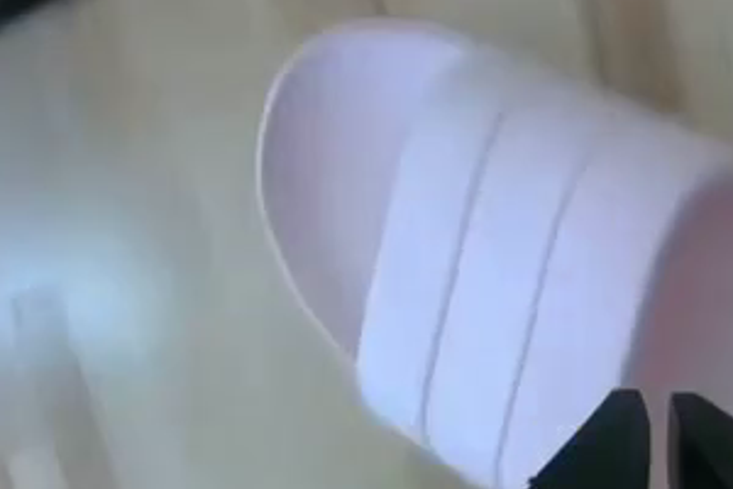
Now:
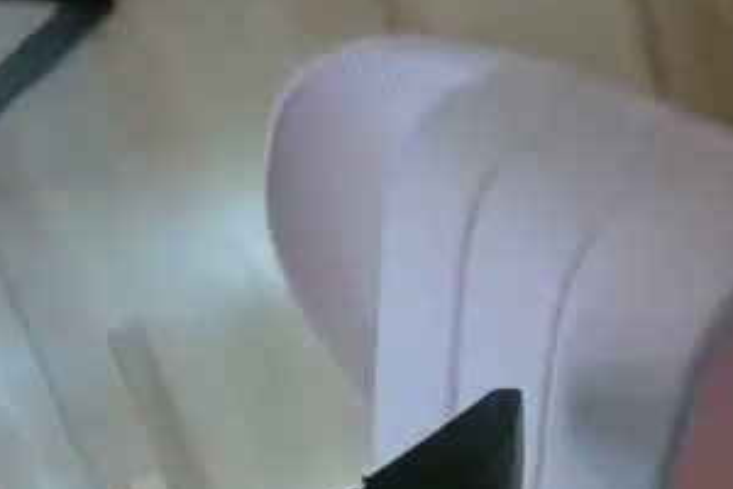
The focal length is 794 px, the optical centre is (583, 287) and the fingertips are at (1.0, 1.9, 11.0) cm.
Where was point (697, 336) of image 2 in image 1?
[648, 260]
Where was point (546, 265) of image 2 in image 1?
[543, 200]
